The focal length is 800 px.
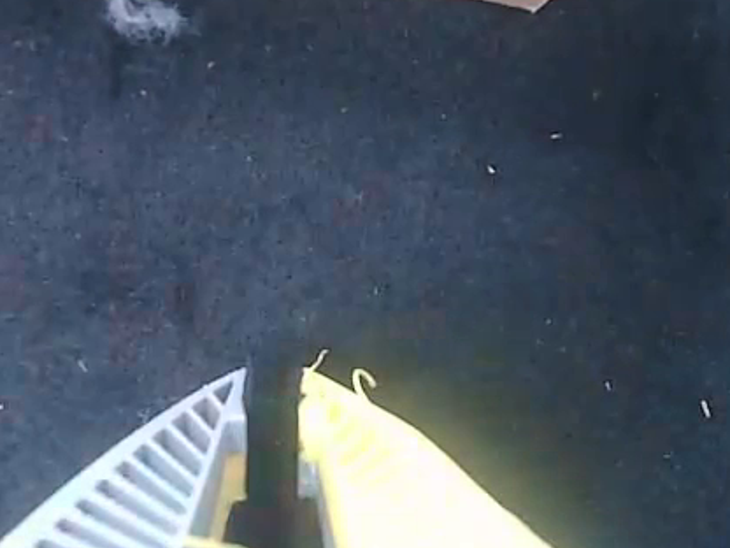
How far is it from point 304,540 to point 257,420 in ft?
0.07

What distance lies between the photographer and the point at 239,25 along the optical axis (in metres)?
0.15

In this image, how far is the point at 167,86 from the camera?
0.475 ft

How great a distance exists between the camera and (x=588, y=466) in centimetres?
14.7

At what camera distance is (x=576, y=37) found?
6.06 inches

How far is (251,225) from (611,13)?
80mm

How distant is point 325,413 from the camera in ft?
0.38

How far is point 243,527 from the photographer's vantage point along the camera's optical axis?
13.3cm

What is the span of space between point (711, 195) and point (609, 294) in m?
0.03

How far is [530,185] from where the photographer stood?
15.1 cm

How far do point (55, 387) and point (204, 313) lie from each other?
2.8cm

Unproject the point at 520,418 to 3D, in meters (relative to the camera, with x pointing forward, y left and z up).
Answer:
(0.147, -0.028, -0.026)

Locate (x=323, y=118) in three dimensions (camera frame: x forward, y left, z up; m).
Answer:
(0.148, 0.008, 0.029)

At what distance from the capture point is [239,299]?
0.14m

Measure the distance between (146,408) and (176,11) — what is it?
72 mm

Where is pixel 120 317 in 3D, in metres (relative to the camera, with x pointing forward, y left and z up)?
(0.139, 0.043, -0.008)

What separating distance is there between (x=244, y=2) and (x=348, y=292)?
0.06 meters

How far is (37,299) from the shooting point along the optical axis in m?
0.14
